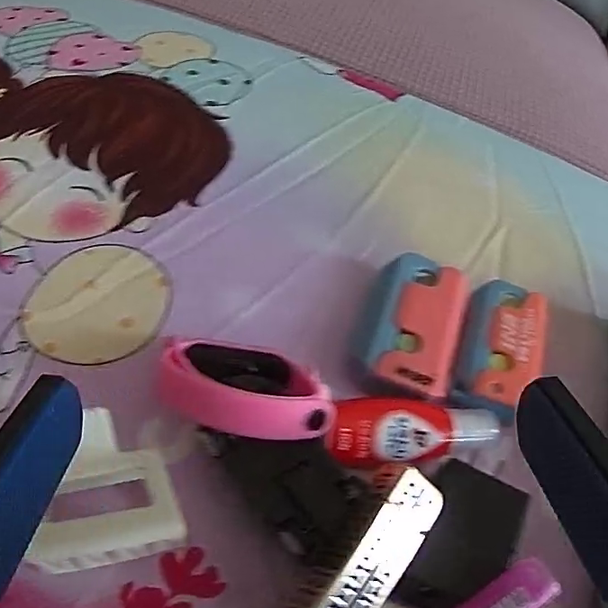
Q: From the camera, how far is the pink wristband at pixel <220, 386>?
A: Its depth is about 173 millimeters.
